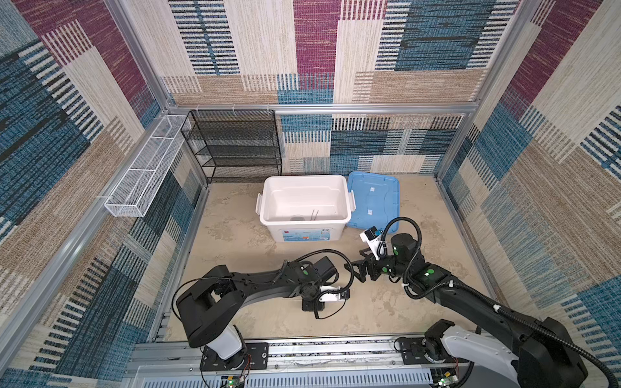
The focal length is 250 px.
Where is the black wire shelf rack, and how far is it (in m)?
(227, 144), 1.117 m
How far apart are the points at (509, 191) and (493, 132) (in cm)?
23.3
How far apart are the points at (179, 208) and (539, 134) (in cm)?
129.6
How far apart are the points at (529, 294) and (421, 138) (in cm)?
70.6
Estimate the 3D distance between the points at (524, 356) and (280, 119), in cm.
99.7
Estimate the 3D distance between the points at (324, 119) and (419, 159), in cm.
53.4
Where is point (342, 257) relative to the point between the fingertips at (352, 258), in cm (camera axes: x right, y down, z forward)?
-4.5, -2.4, -9.2
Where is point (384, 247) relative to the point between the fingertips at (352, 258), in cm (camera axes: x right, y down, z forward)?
8.0, -5.3, -8.8
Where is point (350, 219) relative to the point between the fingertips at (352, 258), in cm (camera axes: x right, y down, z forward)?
0.2, -12.5, 6.1
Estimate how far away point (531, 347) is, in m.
0.406
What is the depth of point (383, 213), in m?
1.089
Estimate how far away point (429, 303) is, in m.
0.849
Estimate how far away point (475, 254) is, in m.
1.019
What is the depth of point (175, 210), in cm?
101.0
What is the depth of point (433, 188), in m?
1.207
